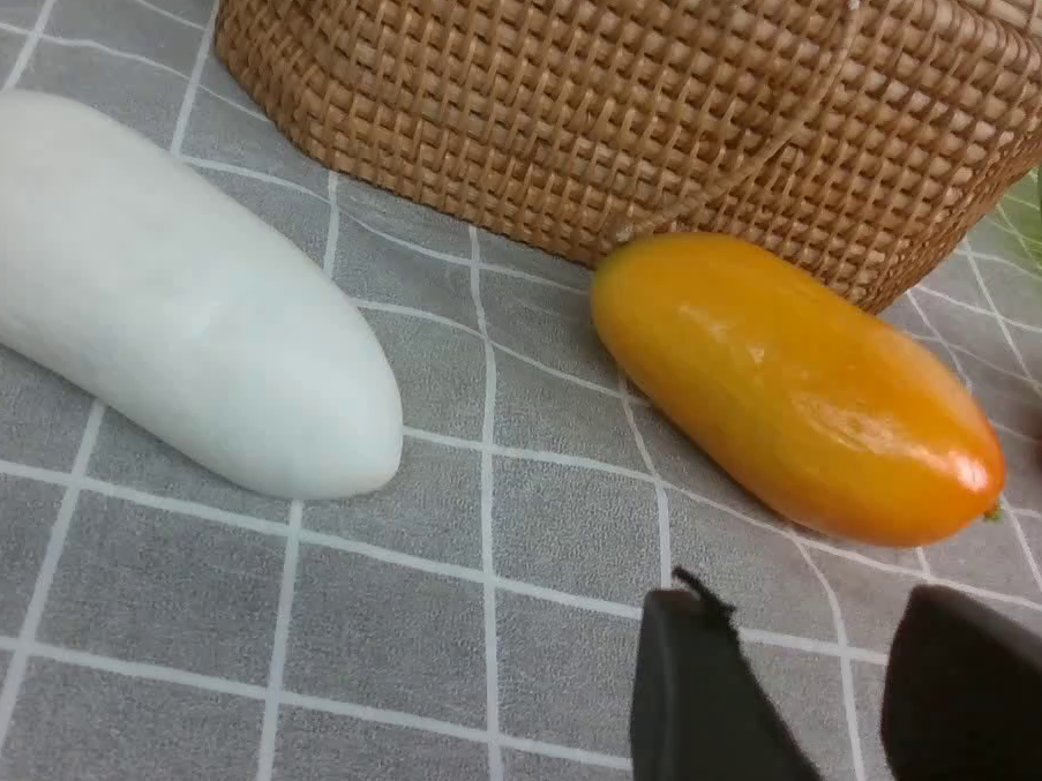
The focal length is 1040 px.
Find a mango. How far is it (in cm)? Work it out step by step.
Pixel: (794, 390)
Endpoints: (597, 272), (984, 513)
Size in pixels = √((984 − 597)² + (513 − 272)²) = 456 px
Real size ≈ 11.8 cm
Distance = focal length × real size ÷ size in pixels = 1040 × 11.8 ÷ 456 = 26.9 cm
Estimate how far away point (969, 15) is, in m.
0.272
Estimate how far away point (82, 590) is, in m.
0.203
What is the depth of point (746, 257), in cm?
28.4
